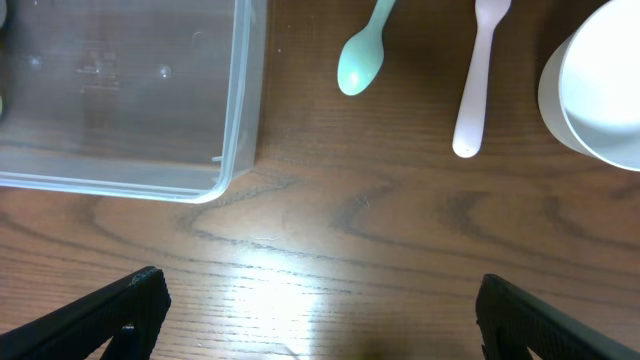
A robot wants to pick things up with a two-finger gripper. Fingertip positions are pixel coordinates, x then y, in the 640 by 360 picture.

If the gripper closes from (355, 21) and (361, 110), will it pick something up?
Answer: No

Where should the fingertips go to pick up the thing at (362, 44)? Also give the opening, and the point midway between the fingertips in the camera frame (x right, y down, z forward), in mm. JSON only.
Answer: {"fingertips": [[329, 48], [392, 74]], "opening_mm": 55, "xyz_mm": [36, -95, 263]}

